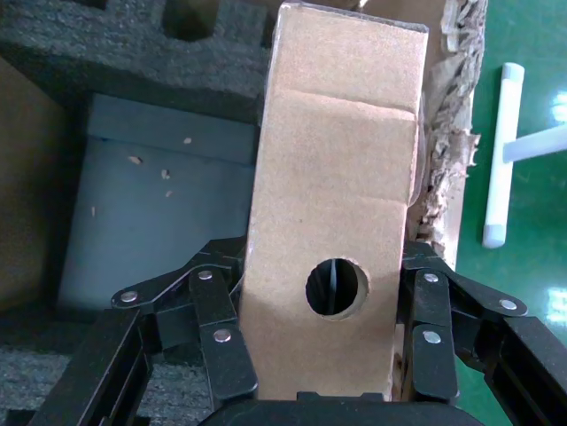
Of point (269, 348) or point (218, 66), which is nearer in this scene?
point (269, 348)

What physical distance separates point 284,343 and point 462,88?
139 millimetres

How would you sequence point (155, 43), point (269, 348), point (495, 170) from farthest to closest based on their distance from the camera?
point (495, 170) > point (155, 43) > point (269, 348)

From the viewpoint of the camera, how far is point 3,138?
0.981 ft

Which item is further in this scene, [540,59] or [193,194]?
[540,59]

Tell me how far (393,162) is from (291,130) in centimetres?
3.4

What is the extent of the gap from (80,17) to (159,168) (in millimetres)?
130

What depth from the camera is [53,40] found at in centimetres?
27.7

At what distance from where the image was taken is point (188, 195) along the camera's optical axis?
36.4cm

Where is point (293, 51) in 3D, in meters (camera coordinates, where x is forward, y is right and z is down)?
(0.123, 0.003, -0.051)

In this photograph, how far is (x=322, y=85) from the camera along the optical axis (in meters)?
0.12

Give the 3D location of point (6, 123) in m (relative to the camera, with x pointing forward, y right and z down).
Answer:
(0.301, -0.211, -0.068)

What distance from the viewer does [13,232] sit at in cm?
32.2

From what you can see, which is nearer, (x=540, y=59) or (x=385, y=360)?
(x=385, y=360)

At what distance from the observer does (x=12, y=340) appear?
28.0cm

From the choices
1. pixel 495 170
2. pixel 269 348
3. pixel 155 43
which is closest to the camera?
pixel 269 348

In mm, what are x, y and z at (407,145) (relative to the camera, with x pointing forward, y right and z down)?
(123, 40, -22)

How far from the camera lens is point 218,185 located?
1.203 ft

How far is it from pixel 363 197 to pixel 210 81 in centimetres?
21.5

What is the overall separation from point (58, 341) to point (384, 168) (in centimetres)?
28.7

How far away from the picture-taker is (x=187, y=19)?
314 millimetres

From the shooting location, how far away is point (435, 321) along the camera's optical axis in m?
0.10

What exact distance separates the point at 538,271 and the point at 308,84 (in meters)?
1.26
